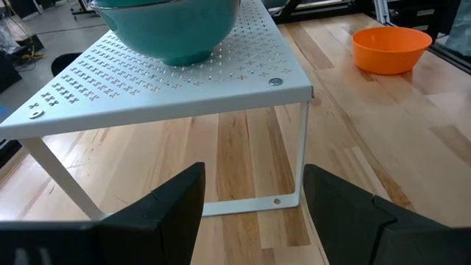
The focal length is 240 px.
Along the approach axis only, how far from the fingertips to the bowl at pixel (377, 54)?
30.9 cm

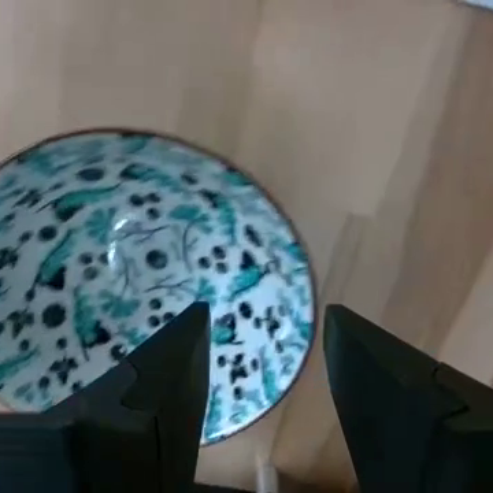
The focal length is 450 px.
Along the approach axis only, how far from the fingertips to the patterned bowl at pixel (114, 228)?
7.2 cm

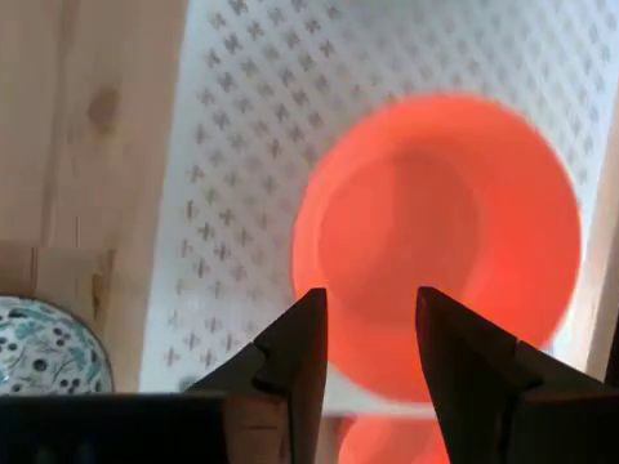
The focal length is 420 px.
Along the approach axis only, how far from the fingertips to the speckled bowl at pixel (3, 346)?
13.5 cm

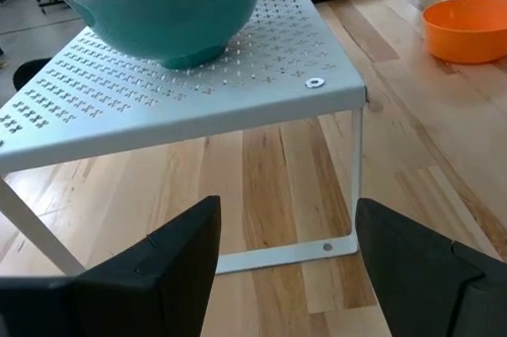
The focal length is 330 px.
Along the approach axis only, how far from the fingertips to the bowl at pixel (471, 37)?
30.0 cm

